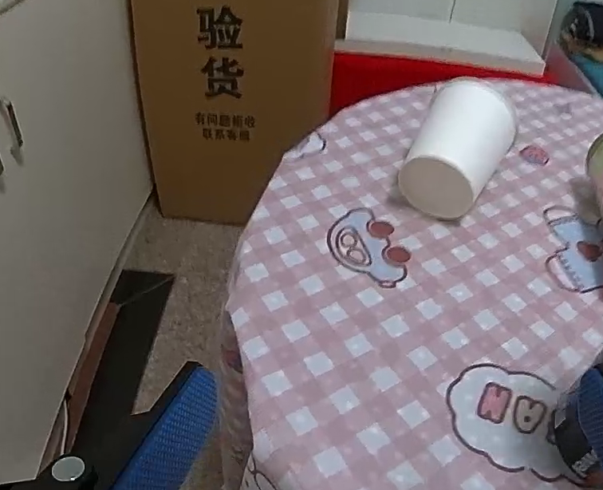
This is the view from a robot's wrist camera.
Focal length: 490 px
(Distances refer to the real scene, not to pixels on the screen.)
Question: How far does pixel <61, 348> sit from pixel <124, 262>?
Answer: 0.4 m

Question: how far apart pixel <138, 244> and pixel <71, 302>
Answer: 0.4 m

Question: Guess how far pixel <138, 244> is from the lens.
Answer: 1.3 m

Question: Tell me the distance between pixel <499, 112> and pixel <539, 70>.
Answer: 1.2 m

